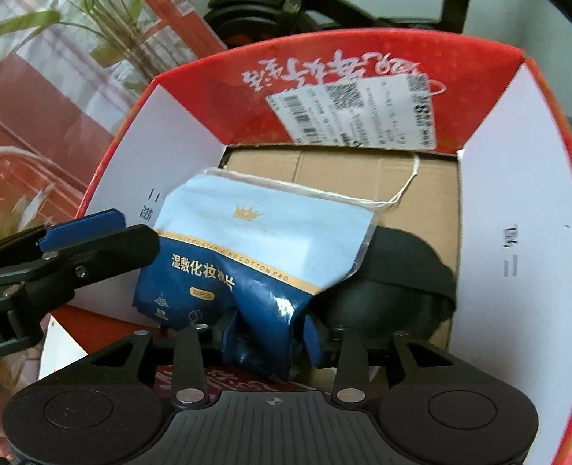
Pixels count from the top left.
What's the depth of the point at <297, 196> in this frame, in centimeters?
20.2 cm.
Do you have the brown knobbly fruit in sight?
No.
